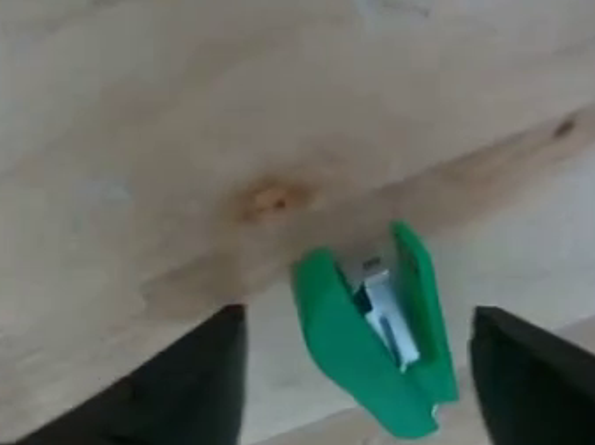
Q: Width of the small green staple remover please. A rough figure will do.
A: ~0.03 meters.
